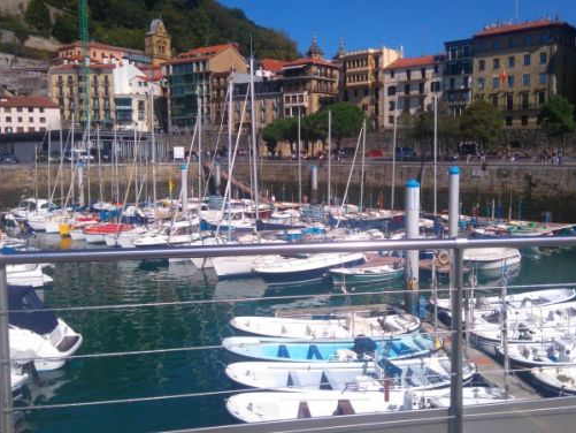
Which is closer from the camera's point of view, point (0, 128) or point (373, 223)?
point (373, 223)

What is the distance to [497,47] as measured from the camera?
50692 millimetres

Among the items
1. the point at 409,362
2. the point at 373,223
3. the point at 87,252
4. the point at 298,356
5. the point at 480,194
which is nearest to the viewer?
the point at 87,252

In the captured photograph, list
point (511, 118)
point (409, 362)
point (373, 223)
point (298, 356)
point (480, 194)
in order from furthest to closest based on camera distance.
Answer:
point (511, 118) > point (480, 194) > point (373, 223) > point (298, 356) > point (409, 362)

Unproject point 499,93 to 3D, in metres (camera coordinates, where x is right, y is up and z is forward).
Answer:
(17.39, 10.07, 50.62)

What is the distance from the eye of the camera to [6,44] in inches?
3202

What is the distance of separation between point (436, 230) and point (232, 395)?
1478 centimetres

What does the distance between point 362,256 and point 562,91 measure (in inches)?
1433

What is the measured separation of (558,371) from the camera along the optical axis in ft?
28.9

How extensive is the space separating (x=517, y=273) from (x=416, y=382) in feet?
38.8

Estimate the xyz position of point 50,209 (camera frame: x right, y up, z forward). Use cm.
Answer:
(-1212, 38, 3284)

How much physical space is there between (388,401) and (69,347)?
16.1ft

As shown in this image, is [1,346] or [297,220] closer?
[1,346]

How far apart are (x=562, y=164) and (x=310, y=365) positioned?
1192 inches

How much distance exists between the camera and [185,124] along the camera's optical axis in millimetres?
72037

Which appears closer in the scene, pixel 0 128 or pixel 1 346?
pixel 1 346

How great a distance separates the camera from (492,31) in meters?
50.7

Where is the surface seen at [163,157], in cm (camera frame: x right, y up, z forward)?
(-1144, 547, 5879)

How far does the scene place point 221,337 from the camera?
39.7 feet

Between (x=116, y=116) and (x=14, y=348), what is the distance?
2676 inches

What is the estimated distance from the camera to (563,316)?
38.9 ft

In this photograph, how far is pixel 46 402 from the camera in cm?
1002

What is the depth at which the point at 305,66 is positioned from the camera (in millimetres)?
64262
